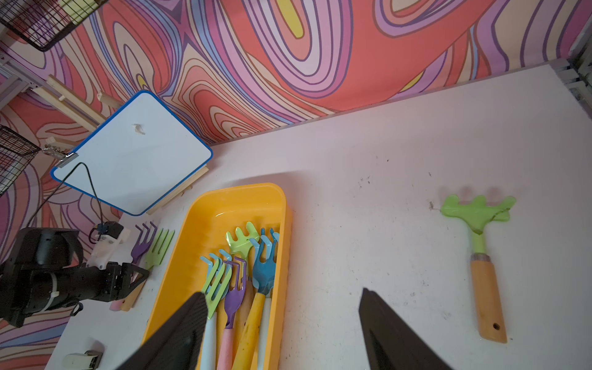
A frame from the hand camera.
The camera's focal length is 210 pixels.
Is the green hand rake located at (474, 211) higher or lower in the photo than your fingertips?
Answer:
higher
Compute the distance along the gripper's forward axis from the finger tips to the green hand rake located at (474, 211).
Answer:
~19 cm
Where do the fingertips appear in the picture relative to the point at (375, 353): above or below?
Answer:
above
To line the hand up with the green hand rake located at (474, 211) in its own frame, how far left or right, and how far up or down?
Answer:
27 cm to the right; 8 cm down
